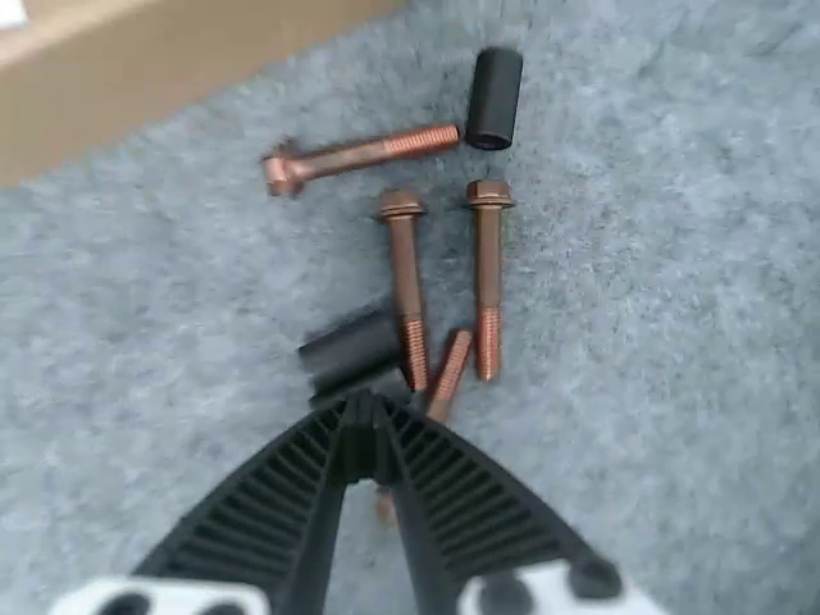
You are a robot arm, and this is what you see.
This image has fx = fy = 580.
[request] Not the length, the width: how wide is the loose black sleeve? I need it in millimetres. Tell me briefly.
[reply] Looks like 18 mm.
